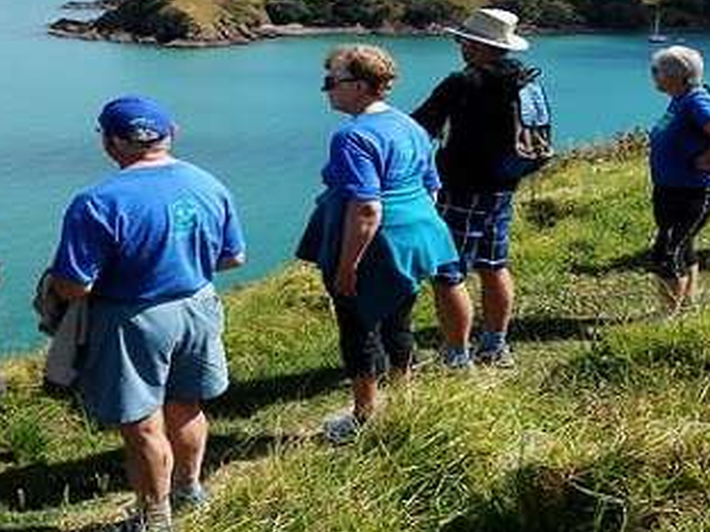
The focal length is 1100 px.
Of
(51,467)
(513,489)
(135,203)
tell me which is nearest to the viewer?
(513,489)

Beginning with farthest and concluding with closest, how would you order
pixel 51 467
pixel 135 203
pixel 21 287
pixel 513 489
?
1. pixel 21 287
2. pixel 51 467
3. pixel 135 203
4. pixel 513 489

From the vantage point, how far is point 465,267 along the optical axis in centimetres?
684

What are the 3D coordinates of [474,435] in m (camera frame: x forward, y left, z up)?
(4.03, -0.44, -0.62)

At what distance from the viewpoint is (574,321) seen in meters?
8.27

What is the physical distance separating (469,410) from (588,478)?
0.66 metres

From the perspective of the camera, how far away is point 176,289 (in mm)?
4796

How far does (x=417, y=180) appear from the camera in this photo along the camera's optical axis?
570 cm

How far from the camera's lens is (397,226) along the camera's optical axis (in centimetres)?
562

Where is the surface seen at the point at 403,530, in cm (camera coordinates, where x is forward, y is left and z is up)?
(376, -17, -89)

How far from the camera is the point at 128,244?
15.2 ft

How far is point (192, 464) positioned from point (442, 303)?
181 cm

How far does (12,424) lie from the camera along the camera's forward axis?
683 centimetres

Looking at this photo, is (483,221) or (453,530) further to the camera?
(483,221)

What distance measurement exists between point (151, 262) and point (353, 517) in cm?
150

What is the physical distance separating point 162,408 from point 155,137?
121 centimetres

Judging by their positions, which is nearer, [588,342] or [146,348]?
[146,348]

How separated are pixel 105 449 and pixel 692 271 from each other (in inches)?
154

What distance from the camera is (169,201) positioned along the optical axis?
4.71 meters

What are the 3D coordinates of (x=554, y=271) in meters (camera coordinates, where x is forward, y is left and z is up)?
(9.87, -1.80, -0.06)

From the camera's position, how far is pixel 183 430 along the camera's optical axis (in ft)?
17.0

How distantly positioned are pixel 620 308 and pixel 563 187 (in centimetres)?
563
